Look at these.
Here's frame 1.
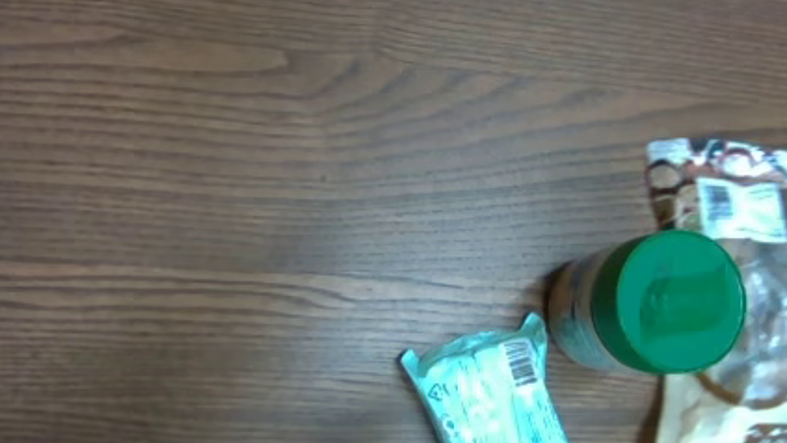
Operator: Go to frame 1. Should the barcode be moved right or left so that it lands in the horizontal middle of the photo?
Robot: Left.
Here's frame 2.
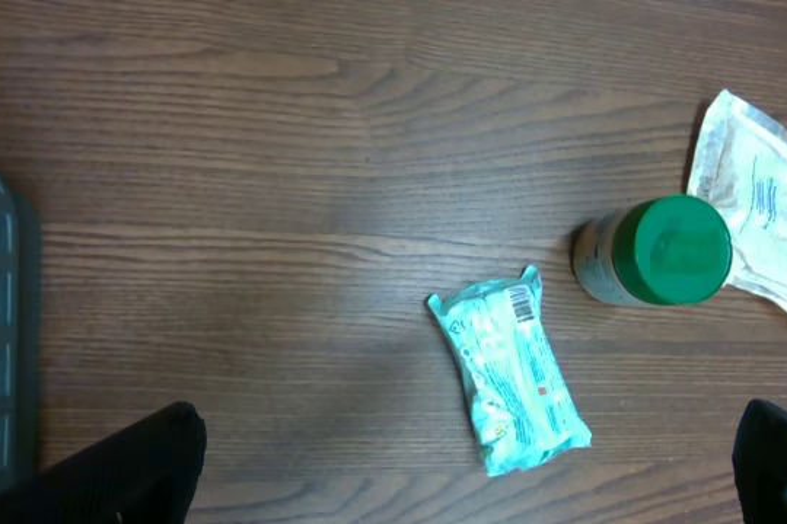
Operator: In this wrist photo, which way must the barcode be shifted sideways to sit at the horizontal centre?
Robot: Left.
